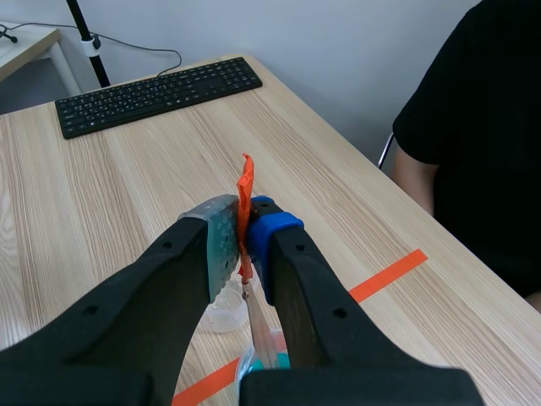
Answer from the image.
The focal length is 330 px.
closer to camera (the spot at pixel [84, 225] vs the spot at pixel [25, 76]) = the spot at pixel [84, 225]
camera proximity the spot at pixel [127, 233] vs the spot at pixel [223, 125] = the spot at pixel [127, 233]
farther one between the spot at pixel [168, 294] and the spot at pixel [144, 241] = the spot at pixel [144, 241]
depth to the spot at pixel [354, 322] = 6.4 cm
